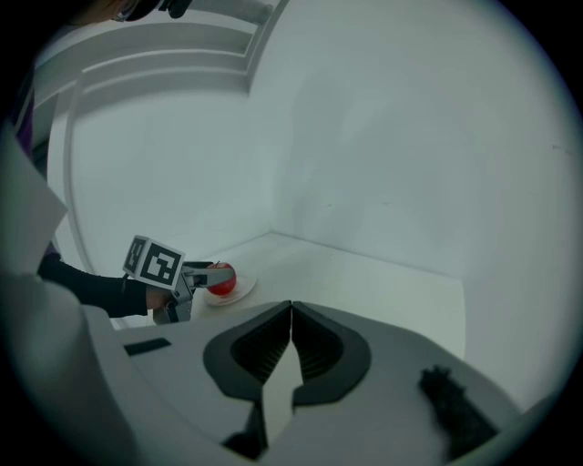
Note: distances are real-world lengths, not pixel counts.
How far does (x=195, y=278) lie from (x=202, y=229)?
42.6cm

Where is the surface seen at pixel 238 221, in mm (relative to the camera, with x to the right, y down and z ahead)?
(-278, -54, 668)

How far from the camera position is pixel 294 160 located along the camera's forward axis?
1.586ft

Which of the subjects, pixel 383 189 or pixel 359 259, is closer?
pixel 383 189

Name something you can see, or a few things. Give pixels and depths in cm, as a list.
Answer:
- plate [242,288]: 32.9 cm
- apple [222,289]: 28.4 cm

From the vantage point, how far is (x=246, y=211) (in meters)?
0.688

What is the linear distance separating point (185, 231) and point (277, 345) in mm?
641

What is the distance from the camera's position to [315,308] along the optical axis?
8.7 centimetres

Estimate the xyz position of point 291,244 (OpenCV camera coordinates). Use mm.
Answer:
(-8, 51, 571)

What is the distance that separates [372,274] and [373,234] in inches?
4.49

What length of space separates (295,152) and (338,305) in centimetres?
50.0

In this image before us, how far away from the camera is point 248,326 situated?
0.213ft

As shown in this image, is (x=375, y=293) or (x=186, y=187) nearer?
(x=375, y=293)

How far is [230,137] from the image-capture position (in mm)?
570

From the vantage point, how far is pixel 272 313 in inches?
3.23

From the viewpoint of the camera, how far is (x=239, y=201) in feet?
2.153

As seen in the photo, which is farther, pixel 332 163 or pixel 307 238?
pixel 307 238

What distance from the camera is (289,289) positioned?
31.3 centimetres
